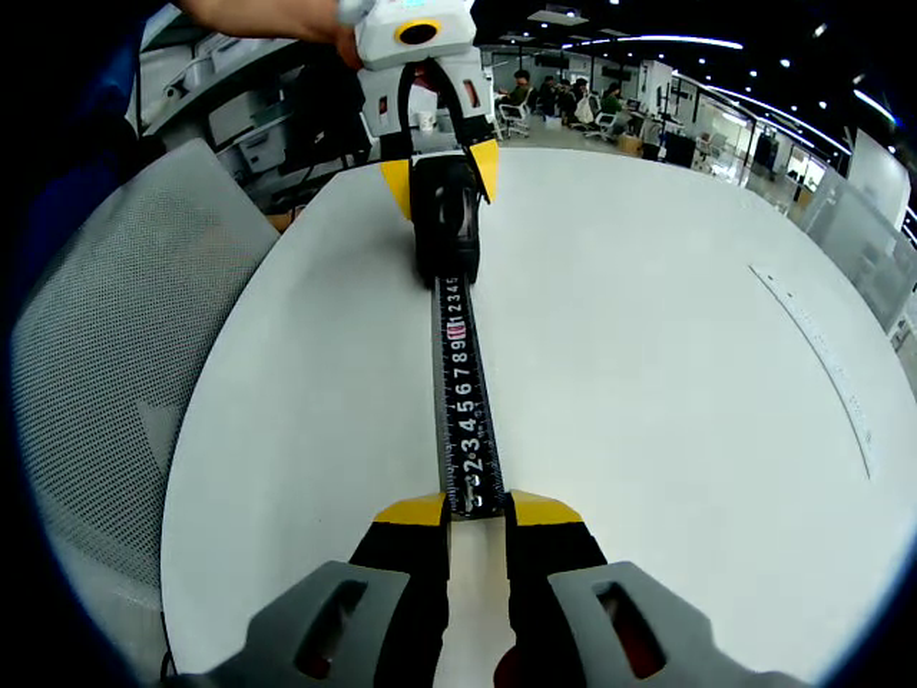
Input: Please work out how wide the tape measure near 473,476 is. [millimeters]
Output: The tape measure near 473,476: about 23 millimeters.
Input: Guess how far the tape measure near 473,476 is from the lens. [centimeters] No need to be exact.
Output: 12 centimeters or so.
